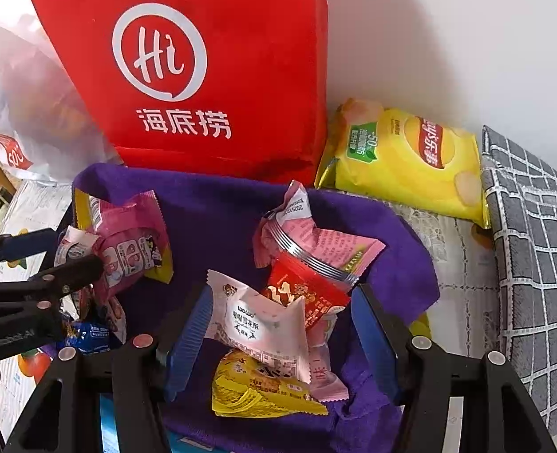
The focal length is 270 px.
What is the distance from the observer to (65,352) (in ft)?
0.197

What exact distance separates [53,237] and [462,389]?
0.273m

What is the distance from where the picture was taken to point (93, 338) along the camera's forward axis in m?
0.165

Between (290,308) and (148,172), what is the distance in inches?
8.00

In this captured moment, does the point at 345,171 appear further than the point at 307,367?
Yes

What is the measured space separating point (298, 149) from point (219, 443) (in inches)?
8.54

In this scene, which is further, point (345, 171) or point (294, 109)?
point (345, 171)

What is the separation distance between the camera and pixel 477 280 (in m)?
0.205

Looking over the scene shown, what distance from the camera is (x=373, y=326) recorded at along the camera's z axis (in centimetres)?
8.7

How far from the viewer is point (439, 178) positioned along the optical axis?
8.71 inches

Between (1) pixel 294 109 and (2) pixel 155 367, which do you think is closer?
(2) pixel 155 367

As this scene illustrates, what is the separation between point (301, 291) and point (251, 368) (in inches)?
2.22

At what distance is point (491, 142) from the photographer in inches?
9.44

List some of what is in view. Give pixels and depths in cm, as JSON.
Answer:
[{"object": "yellow chip bag", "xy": [406, 160], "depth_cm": 22.4}, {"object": "pale pink packet", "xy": [258, 325], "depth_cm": 13.8}, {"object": "yellow packet", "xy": [258, 395], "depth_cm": 12.3}]

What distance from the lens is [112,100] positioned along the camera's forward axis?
19.2cm

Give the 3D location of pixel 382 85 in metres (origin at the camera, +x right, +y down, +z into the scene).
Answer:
(0.115, -0.155, 0.258)

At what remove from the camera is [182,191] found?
254 mm

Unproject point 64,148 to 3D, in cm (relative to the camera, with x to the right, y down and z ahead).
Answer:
(-25.2, -8.9, 23.7)
